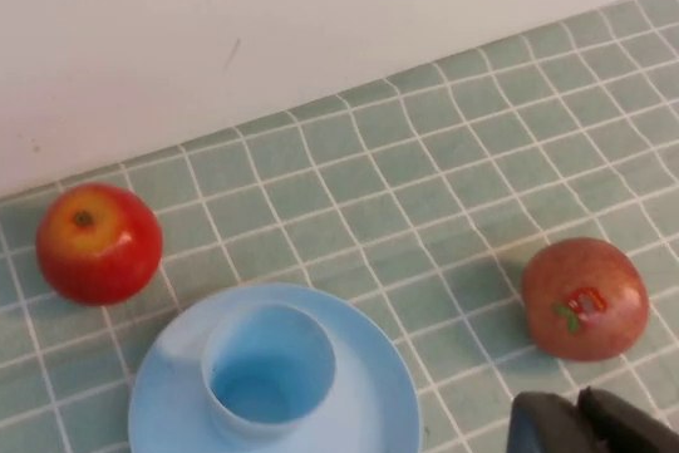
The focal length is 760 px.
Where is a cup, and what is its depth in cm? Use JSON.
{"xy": [270, 357], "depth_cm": 49.9}
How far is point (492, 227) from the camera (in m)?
0.611
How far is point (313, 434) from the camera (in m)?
0.503
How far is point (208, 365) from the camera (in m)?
0.470
